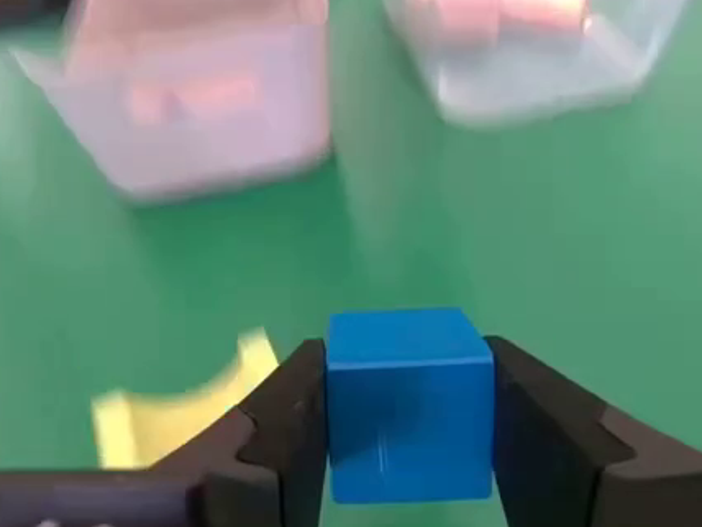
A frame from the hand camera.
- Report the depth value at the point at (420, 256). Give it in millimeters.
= 236
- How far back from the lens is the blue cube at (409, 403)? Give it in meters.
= 0.09
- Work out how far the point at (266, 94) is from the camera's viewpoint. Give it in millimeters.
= 237
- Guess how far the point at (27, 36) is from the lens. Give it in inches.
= 17
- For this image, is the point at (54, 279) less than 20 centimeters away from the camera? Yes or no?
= No.
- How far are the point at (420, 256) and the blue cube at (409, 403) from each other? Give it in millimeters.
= 151
